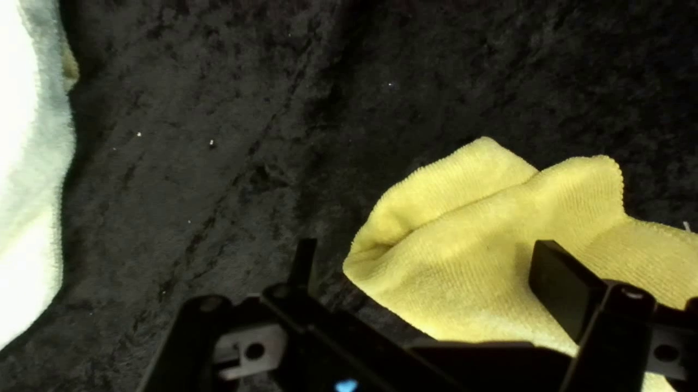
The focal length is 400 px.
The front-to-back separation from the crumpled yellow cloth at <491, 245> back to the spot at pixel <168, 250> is 2.8 inches.
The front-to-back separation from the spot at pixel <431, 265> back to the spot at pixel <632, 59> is 1.2 inches.
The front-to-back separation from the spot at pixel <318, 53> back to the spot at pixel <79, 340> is 2.2 inches.
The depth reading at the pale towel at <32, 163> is 7.5 inches.
